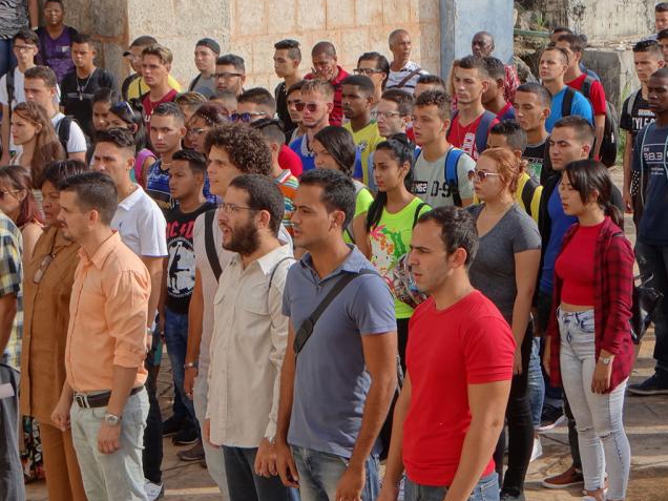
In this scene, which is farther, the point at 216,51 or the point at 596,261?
the point at 216,51

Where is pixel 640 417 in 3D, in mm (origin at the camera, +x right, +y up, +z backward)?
(1882, -1027, -7726)

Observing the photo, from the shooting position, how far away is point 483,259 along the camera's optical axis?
6181 mm

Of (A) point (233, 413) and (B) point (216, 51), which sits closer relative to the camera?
(A) point (233, 413)

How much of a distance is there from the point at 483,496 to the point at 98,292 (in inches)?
76.5

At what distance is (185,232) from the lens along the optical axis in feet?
22.8

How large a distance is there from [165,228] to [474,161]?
190 cm

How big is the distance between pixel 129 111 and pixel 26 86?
707 millimetres

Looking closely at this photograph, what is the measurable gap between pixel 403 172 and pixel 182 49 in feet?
22.9

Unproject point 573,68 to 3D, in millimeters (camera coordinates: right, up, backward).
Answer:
(1914, 1449, -10061)

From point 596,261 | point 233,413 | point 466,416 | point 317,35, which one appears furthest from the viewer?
point 317,35

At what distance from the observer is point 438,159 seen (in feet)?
23.6

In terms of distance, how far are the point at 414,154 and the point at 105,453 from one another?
297 centimetres

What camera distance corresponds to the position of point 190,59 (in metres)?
13.0

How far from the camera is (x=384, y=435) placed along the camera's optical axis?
22.1ft

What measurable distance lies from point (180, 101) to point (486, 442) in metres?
5.55

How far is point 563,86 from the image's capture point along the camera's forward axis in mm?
9233

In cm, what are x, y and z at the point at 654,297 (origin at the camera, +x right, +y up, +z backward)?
(163, -24, -638)

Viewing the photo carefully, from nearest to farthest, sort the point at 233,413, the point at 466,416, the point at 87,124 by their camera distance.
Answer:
the point at 466,416
the point at 233,413
the point at 87,124

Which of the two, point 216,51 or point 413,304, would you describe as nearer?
point 413,304

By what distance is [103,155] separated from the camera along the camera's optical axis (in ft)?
21.6

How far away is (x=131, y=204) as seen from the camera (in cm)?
651

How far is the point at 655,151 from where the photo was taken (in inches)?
317
